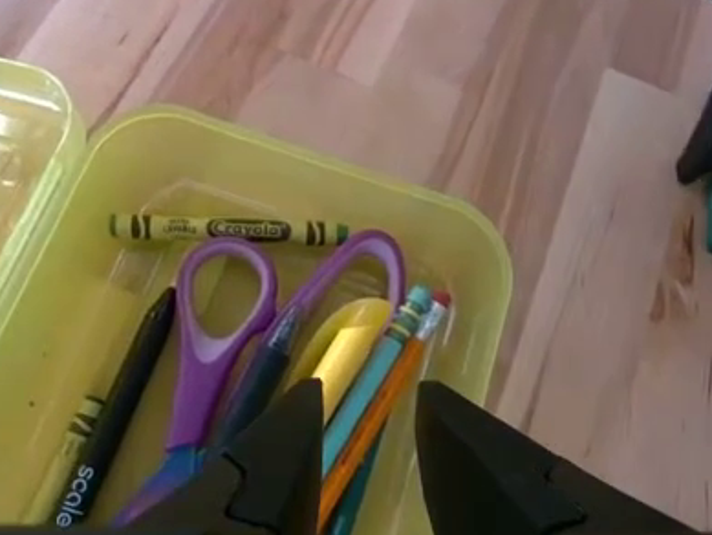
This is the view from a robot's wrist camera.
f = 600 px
Suppose this photo were printed on window glass so it reads correctly from indoors. Seen from indoors, is the crayon located at (229, 229) to the left or right of the black marker located at (110, 431)? -> right
If the photo is cropped starting at the lower edge, would the black marker located at (110, 431) be removed before the crayon located at (229, 229)? -> yes
After rotating the picture a whole turn, is the crayon located at (229, 229) on the left or right of the black marker located at (110, 431)? -> right
